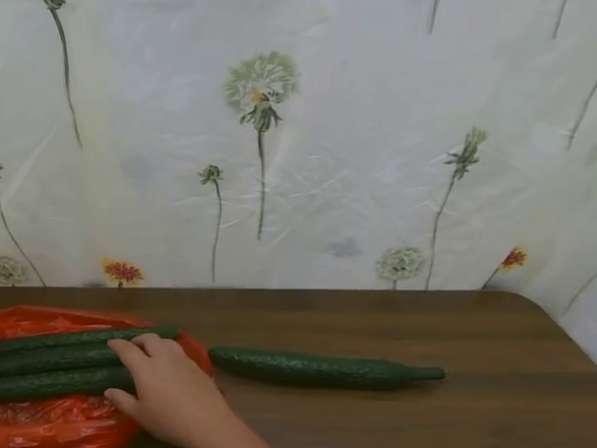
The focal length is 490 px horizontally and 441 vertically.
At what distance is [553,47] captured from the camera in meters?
0.65

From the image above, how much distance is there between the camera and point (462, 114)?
26.65 inches

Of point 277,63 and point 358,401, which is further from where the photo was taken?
point 358,401

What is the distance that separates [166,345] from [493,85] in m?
0.50

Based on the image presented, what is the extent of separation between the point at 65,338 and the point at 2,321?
9.7cm

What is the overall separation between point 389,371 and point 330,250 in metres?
0.20

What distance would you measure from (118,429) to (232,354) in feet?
0.58

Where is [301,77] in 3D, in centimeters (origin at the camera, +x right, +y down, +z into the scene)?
(0.1, -18.5, 59.0)

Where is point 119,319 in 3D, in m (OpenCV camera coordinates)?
(-0.245, 0.149, 0.647)

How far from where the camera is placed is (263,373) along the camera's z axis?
62.2cm

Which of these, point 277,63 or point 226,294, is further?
point 226,294

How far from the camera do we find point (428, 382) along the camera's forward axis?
69.2 cm

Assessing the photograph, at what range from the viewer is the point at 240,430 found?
45.0 cm

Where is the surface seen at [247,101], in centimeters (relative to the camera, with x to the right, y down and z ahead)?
(-6.0, -16.2, 59.6)

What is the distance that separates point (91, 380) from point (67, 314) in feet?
0.44

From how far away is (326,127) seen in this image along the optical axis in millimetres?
635

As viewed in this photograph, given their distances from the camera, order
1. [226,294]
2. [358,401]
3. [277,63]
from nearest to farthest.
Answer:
1. [277,63]
2. [358,401]
3. [226,294]

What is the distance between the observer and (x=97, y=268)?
69.6cm

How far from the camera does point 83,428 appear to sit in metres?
0.49

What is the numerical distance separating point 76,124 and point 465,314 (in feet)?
2.15

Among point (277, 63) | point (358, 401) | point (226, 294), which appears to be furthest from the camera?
point (226, 294)

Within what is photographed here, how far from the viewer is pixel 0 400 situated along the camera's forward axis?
0.50m
